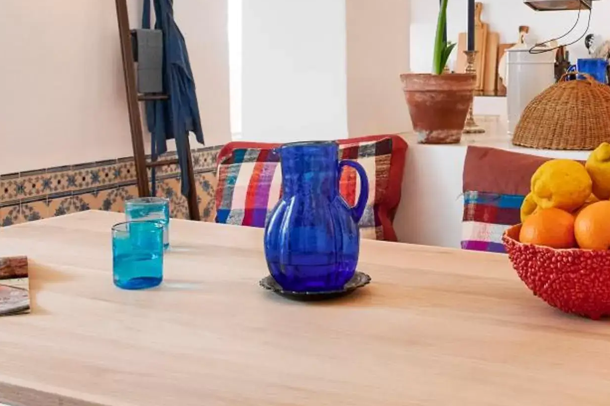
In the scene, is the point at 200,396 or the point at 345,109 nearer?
the point at 200,396

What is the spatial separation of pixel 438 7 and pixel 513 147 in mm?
3824

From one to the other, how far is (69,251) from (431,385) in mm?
1026

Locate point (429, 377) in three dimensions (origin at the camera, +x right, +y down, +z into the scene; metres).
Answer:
(0.15, 0.20, 1.16)

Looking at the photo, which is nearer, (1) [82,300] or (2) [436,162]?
(1) [82,300]

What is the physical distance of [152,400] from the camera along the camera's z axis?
1129 millimetres

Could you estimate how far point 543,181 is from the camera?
4.39 feet

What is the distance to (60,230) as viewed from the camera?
7.16 ft

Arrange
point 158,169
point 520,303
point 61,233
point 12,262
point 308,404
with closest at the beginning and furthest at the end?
point 308,404, point 520,303, point 12,262, point 61,233, point 158,169

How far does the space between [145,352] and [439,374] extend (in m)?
0.39

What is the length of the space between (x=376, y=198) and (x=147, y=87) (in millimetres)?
2642

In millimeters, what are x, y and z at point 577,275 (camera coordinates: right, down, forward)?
(367, 98, 1300)

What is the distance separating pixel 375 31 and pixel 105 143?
2375mm

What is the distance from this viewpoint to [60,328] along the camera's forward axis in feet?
4.70

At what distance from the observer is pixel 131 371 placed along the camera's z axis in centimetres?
123

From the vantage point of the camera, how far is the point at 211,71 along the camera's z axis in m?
5.35

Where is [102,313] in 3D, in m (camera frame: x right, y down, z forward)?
(-0.29, 0.16, 1.50)

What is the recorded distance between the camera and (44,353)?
1.32 meters

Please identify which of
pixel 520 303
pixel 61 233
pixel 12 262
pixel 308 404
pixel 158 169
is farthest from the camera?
pixel 158 169

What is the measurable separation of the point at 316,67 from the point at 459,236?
0.65 meters

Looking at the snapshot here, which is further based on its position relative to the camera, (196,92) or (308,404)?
(196,92)

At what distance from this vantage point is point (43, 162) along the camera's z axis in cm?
458

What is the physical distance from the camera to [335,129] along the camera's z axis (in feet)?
9.11
